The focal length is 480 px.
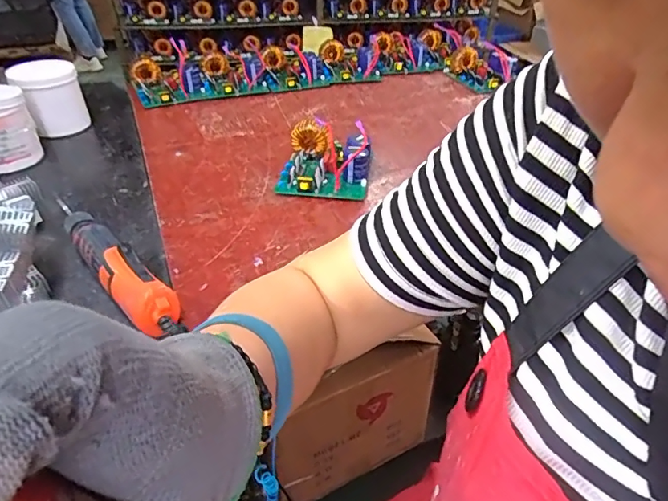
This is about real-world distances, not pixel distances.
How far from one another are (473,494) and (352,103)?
0.820m

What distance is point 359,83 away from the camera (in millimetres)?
1021

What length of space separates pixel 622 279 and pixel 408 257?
0.406 feet

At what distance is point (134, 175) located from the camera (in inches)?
27.88

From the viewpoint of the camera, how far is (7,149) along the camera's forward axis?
712mm

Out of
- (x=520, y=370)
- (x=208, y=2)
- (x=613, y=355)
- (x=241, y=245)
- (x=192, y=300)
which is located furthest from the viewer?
(x=208, y=2)

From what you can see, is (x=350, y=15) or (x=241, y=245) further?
(x=350, y=15)

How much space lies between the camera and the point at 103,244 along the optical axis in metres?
0.514

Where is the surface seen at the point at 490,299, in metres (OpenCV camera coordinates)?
(0.089, 0.028, 0.267)

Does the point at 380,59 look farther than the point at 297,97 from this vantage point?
Yes

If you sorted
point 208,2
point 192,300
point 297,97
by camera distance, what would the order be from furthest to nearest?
point 208,2
point 297,97
point 192,300

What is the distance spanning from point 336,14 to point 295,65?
0.597 meters

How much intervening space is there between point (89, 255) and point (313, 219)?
0.252 meters

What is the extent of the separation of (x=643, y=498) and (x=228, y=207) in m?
0.532

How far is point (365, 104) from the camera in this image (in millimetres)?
928

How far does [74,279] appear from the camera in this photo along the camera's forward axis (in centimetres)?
52.4

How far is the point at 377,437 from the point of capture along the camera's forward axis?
95.4cm

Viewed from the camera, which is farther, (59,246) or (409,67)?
(409,67)

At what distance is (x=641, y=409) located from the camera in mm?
189

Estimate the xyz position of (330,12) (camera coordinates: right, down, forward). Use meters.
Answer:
(-0.011, -0.762, 1.530)

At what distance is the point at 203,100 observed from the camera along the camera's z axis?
37.24 inches

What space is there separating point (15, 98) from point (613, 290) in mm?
804

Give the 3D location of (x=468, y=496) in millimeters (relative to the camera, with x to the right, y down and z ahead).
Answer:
(63, 115, 221)
